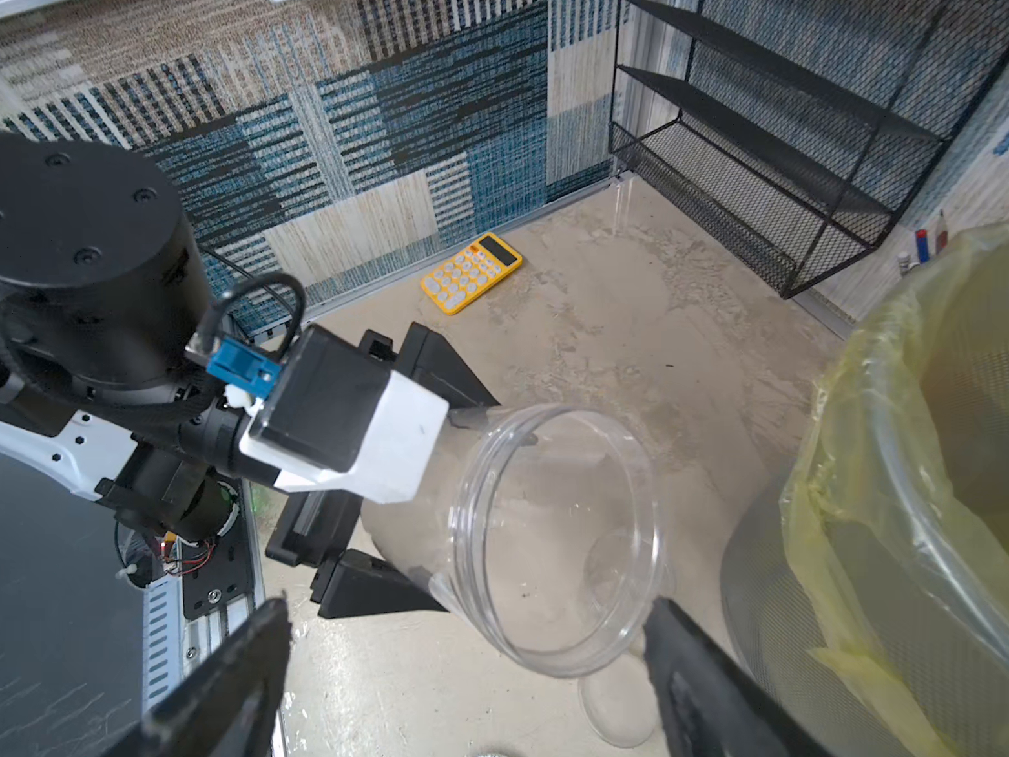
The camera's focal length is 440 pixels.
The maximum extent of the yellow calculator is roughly 5 in.
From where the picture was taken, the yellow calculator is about 26 in away.
